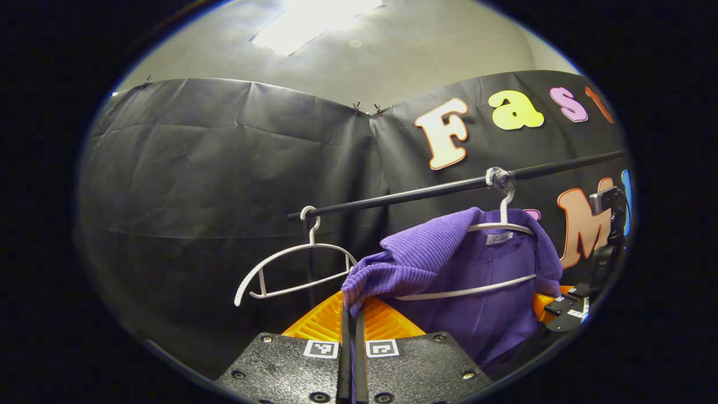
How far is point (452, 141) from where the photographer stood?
0.648 metres

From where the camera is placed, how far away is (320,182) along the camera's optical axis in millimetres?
626

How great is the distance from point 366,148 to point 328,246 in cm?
65.5

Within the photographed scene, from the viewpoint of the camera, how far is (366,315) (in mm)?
95

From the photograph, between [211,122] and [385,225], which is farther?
[385,225]

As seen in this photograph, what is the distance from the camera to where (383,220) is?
2.656 ft

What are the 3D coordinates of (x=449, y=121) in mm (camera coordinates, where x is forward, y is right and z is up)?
(652, 384, 381)

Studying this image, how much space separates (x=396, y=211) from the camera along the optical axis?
80.1cm

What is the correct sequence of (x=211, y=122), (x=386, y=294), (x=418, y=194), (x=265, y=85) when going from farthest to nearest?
(x=265, y=85)
(x=211, y=122)
(x=418, y=194)
(x=386, y=294)

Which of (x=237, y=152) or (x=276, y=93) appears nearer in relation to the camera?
(x=237, y=152)

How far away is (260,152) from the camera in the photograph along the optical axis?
0.486 metres

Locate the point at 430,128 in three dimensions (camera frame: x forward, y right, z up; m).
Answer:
(0.727, 0.316, 0.369)

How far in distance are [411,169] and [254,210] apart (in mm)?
642

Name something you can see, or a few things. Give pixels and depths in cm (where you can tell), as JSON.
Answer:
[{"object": "black cloth wall", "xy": [213, 166], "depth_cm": 37.0}, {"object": "purple ribbed jacket", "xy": [477, 283]}, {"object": "white hanger", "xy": [504, 212]}, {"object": "black rail", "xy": [447, 187], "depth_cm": 23.2}, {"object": "lit ceiling panel", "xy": [313, 20]}]

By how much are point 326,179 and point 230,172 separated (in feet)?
1.087

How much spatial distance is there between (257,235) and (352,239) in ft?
1.133

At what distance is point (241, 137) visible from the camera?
0.448m

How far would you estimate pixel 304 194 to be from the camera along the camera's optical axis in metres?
0.566
